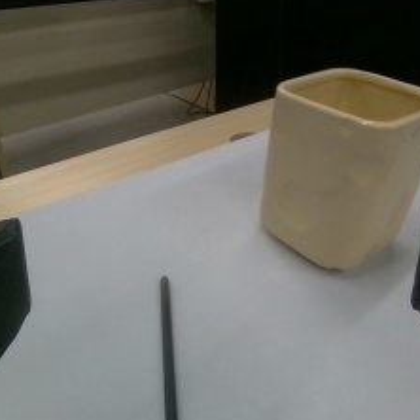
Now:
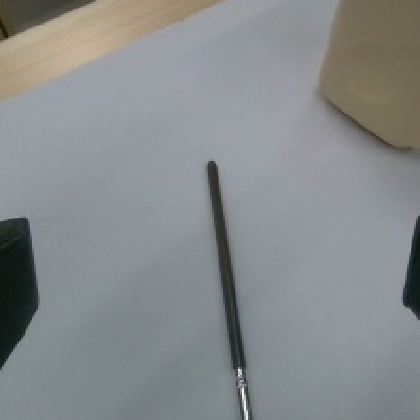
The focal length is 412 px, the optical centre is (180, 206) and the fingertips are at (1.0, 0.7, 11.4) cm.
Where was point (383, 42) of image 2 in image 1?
[299, 181]
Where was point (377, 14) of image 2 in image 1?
[292, 160]
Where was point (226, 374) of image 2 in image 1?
out of view
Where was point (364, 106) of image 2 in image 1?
[294, 234]
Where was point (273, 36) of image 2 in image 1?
[225, 184]
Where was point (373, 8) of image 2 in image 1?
[288, 156]
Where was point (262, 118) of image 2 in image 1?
[212, 244]
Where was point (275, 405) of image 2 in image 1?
out of view
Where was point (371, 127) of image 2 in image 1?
[303, 252]
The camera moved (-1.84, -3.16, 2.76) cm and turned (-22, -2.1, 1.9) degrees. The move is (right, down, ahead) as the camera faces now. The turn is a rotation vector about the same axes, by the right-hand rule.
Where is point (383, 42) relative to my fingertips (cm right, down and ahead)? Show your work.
Match in image 1: (299, 181)
Lens distortion: small
Corrected for the turn = (299, 181) rotated by (22, 2.1, -1.9) degrees = (326, 3)
Parallax in x = 326 - 383 = -57 px
Pixels from centre = 326 - 180 = 146 px
Depth = (focal length * move right - pixels from centre * move ahead) / parallax = (412 * (-1.84) - 146 * 2.76) / (-57) = (-758.08 - 402.96) / (-57) = -1161.04 / (-57) = 20.4 cm
Right of the camera = (x - centre x) * depth / focal length = (383 - 180) * 20.4 / 412 = 10.1 cm
Down from the camera = (y - centre y) * depth / focal length = (42 - 206) * 20.4 / 412 = -8.1 cm
Offset = (right, down, depth) - fingertips = (10.1, -8.1, 20.4) - (1.0, 0.7, 11.4) = (9.1, -8.8, 9.0) cm
Between the fingers? no
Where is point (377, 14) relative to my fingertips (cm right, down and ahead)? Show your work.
Match in image 1: (292, 160)
Lens distortion: small
Corrected for the turn = (292, 160) rotated by (22, 2.1, -1.9) degrees = (320, -23)
Parallax in x = 320 - 377 = -57 px
Pixels from centre = 320 - 180 = 140 px
Depth = (focal length * move right - pixels from centre * move ahead) / parallax = (412 * (-1.84) - 140 * 2.76) / (-57) = (-758.08 - 386.4) / (-57) = -1144.48 / (-57) = 20.1 cm
Right of the camera ≈ 9.7 cm
Down from the camera ≈ -9.5 cm
Offset = (right, down, depth) - fingertips = (9.7, -9.5, 20.1) - (1.0, 0.7, 11.4) = (8.7, -10.2, 8.7) cm
Between the fingers? no
